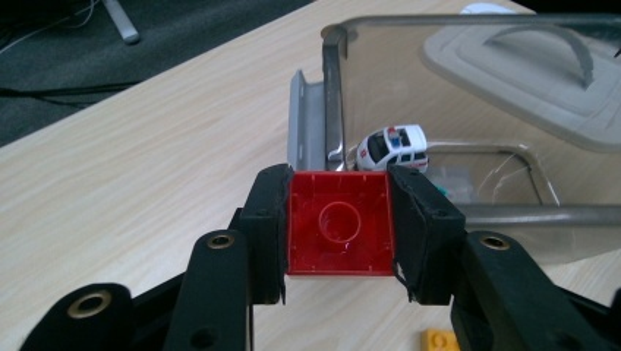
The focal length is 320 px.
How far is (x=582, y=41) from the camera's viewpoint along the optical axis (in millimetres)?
239

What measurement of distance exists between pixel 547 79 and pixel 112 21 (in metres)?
1.889

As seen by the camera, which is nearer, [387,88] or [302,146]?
[302,146]

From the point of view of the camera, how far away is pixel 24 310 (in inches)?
9.78

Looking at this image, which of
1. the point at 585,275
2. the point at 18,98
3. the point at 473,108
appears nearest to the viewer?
the point at 585,275

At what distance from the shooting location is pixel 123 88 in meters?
1.311

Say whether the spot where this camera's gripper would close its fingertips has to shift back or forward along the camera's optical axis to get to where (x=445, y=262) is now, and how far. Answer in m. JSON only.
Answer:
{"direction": "back", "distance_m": 0.036}

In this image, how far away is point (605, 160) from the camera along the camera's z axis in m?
0.316

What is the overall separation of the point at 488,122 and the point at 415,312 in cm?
22.2

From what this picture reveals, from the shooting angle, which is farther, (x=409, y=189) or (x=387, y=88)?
(x=387, y=88)

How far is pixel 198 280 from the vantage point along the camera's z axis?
6.1 cm

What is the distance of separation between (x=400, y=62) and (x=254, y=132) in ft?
0.541

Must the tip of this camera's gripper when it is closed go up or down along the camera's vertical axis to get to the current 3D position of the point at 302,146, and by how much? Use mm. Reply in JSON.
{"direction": "up", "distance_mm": 25}

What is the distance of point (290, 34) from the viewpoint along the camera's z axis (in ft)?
1.437

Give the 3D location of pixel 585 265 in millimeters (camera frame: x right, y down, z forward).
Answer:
(225, 74, 259)

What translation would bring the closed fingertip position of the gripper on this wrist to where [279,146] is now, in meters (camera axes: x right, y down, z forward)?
(-0.042, -0.037, 0.217)

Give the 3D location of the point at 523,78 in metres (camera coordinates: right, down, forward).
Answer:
(0.205, -0.094, 0.303)

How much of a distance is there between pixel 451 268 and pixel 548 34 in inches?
9.87

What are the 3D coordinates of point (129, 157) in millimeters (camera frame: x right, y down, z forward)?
(-187, -19, 328)

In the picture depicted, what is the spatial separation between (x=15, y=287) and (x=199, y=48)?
54.70 inches

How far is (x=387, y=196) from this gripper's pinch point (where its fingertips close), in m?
0.018

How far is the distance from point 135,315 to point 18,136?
1.546 m

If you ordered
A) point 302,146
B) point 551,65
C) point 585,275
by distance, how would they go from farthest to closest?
1. point 551,65
2. point 585,275
3. point 302,146

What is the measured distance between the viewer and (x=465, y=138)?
0.331 meters

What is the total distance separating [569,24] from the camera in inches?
9.01

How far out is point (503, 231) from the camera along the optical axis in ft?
0.487
